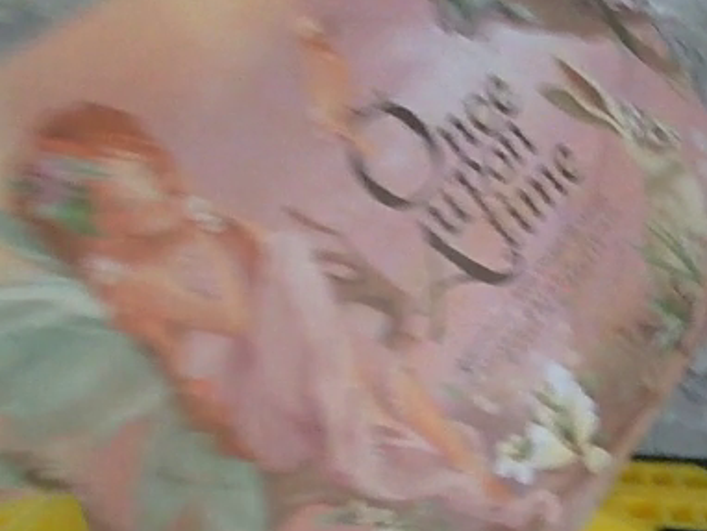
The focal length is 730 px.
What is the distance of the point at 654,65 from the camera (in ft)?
0.761

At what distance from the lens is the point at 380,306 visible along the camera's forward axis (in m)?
0.178

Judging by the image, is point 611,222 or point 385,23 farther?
point 611,222

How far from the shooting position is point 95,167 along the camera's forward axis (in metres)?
0.154

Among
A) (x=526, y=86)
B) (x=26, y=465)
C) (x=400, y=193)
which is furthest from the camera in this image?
(x=526, y=86)

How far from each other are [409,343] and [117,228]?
73 mm

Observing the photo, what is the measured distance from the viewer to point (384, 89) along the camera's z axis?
0.187 metres

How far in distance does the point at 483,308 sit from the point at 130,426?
0.092m

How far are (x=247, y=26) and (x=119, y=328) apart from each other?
7.6 cm

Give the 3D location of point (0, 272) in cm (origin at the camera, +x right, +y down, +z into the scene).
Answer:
(-6.9, 0.1, 14.4)

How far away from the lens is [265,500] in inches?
6.28

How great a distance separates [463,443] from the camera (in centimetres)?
18.2

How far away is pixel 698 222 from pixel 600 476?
9.0 centimetres

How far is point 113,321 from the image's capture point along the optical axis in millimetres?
152

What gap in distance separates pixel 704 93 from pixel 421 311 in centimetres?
27.2

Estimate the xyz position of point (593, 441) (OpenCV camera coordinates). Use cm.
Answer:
(6.7, 4.9, 20.1)

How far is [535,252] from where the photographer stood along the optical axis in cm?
20.1

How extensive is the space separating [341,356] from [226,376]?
1.09 inches

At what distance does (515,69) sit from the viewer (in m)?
0.207

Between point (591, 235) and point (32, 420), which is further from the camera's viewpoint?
point (591, 235)

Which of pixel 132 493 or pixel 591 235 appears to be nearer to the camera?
pixel 132 493

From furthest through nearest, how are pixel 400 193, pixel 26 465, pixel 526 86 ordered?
pixel 526 86 → pixel 400 193 → pixel 26 465

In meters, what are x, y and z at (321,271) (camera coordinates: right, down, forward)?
(-0.007, 0.001, 0.172)
